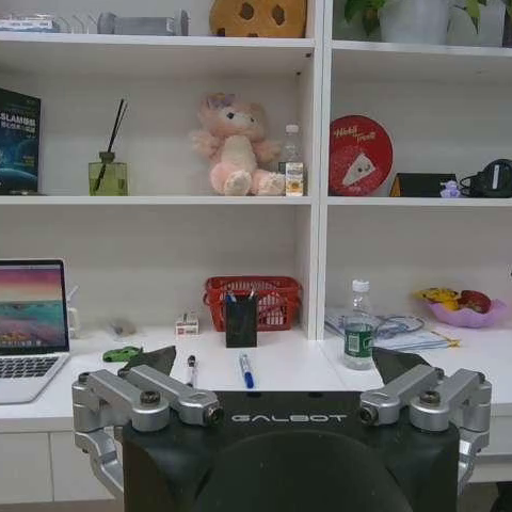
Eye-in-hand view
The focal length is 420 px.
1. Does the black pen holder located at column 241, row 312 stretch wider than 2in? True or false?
true
